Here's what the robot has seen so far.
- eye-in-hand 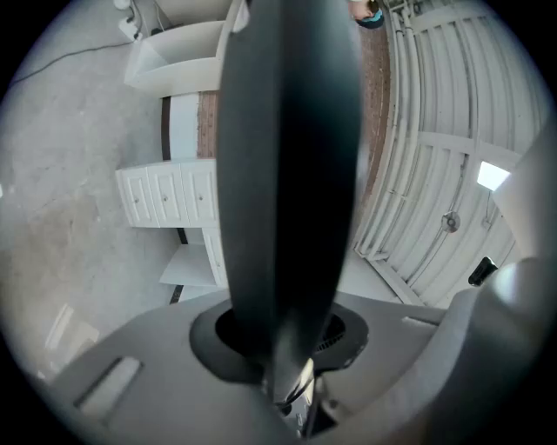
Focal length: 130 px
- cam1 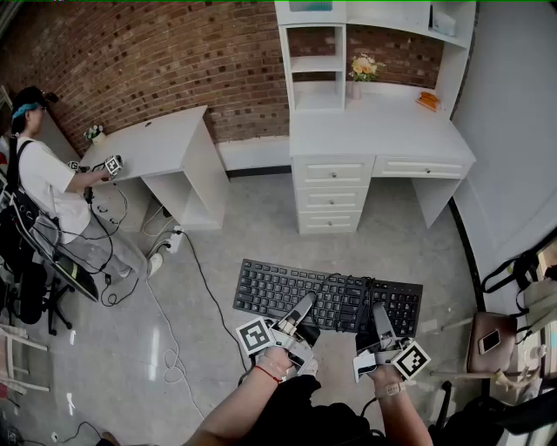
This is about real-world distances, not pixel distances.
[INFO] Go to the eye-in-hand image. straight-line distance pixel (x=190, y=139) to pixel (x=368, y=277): 2.67 meters
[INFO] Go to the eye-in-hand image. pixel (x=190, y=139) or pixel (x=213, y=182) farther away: pixel (x=190, y=139)
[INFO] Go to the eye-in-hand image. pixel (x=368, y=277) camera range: 1.55 meters
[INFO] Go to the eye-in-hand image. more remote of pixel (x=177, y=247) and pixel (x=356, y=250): pixel (x=356, y=250)
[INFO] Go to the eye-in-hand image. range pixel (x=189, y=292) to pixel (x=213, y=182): 1.20 meters
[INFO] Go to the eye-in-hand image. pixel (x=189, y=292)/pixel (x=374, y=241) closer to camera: pixel (x=189, y=292)
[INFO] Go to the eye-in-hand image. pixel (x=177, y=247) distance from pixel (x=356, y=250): 2.54 meters
